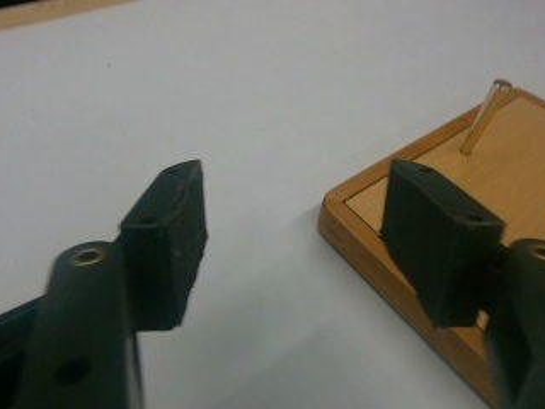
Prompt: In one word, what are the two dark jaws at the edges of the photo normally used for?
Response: Gripping

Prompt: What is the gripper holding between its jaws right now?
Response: Nothing, the jaws are open

Prompt: distance from the surface at 285,200 to the thin upright metal pin located at 482,118?
Response: roughly 11.1 cm

Prompt: Can you estimate how far the surface at 145,21 is from the surface at 162,34?
Response: Approximately 3.2 cm.

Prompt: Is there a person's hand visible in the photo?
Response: No, there is no hand in view.

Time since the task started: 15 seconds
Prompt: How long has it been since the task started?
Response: It has been 15 seconds since the task started.

Prompt: How much deeper does the surface at 145,21 sit in the image than the surface at 140,144?
Response: The surface at 145,21 is farther by 10.6 cm.

Prompt: Depth-wise, the surface at 126,137 or the thin upright metal pin located at 482,118: which comes first?
Response: That would be the thin upright metal pin located at 482,118.

